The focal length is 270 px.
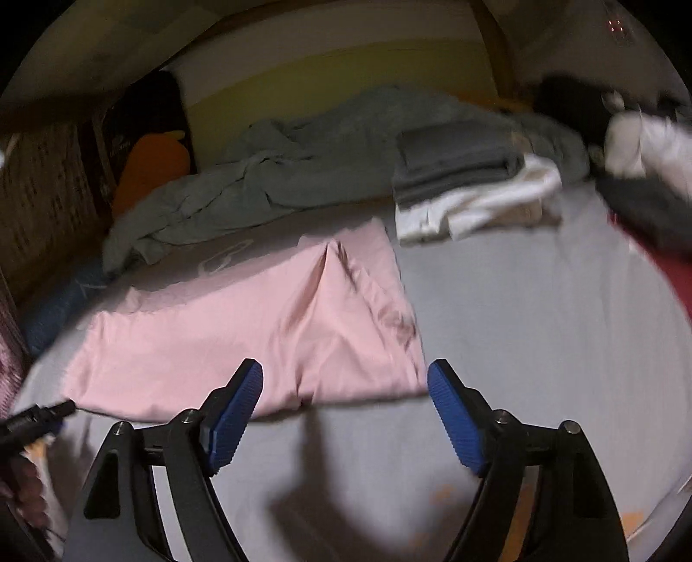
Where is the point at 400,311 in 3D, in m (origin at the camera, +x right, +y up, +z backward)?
(0.039, -0.014, -0.184)

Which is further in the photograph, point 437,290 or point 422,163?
point 422,163

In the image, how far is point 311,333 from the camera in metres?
0.181

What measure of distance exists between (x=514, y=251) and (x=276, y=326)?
0.230 meters

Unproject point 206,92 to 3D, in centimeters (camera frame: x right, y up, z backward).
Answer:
(-60.9, 88.4, -80.4)

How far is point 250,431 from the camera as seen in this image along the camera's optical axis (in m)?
0.142

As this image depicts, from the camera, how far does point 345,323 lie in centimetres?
17.8

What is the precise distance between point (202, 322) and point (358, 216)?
309 millimetres

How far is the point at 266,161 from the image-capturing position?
0.638 metres

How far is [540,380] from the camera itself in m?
0.116

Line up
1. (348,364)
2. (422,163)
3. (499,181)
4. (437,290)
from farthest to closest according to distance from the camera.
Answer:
1. (422,163)
2. (499,181)
3. (437,290)
4. (348,364)

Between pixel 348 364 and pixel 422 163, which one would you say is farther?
pixel 422 163

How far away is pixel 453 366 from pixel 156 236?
834 mm

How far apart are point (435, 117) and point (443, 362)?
2.262ft

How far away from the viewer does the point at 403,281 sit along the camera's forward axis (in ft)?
0.766

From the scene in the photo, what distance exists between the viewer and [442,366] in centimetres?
10.3

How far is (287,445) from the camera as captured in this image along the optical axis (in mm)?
130

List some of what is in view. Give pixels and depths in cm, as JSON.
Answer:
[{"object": "bed", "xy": [541, 311], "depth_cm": 15.3}, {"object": "rumpled grey-green blanket", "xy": [303, 173], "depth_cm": 54.6}, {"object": "pink garment", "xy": [260, 329], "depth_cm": 20.1}]
